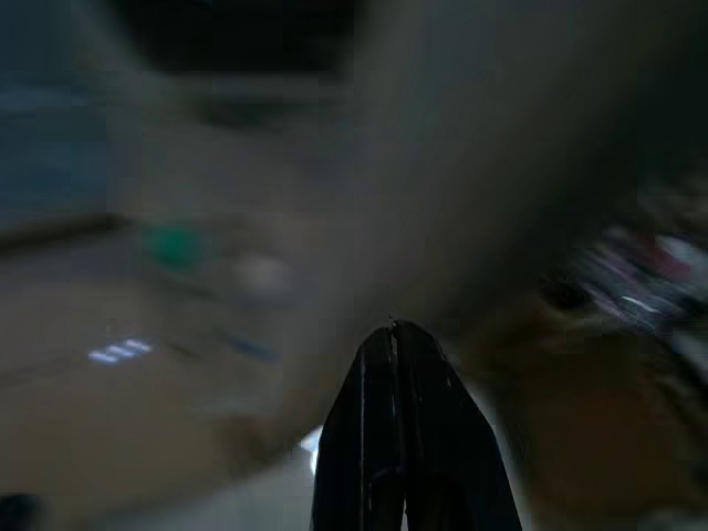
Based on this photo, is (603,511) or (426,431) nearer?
(426,431)

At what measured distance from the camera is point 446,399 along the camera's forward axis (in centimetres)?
7.8

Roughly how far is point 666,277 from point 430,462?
985mm

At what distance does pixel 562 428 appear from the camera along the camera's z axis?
90.7cm

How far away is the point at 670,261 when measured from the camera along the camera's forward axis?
0.841 meters

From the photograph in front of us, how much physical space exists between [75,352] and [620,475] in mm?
1006

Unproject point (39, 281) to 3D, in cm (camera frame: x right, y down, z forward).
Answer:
(-58.6, 4.0, 82.8)

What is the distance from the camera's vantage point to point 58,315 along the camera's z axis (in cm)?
81.2

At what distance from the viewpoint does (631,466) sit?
2.610 ft

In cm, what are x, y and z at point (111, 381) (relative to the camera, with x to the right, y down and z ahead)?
(-43.4, 21.7, 79.5)

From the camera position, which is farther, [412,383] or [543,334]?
[543,334]

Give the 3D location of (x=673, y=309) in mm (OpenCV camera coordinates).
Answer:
(642, 99, 891)

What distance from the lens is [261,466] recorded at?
0.797 m

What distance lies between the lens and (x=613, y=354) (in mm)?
868

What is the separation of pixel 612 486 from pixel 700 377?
330mm

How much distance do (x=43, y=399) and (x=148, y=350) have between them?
0.182m

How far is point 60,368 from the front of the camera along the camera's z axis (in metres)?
0.785

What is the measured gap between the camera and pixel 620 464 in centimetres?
80.6

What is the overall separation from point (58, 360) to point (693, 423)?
121.9cm

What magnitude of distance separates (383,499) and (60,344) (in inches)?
35.80

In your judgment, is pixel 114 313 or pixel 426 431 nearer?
pixel 426 431
